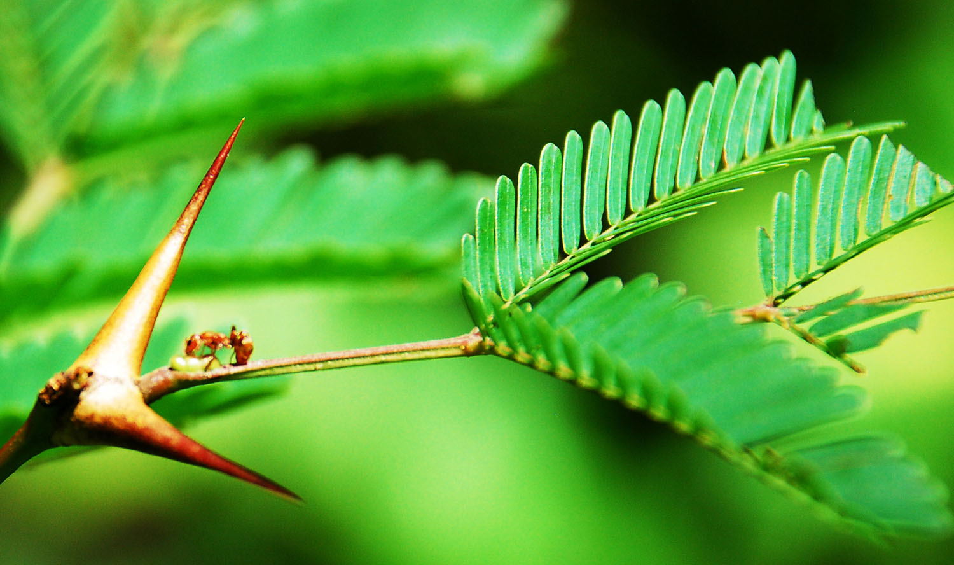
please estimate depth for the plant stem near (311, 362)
Roughly 9.2 centimetres.
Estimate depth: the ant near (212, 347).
Roughly 9.9 centimetres.
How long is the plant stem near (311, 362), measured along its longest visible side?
Roughly 2.6 centimetres.
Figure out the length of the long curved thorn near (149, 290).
Roughly 2.1 centimetres.
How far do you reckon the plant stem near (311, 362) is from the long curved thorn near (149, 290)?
Roughly 1.3 centimetres.
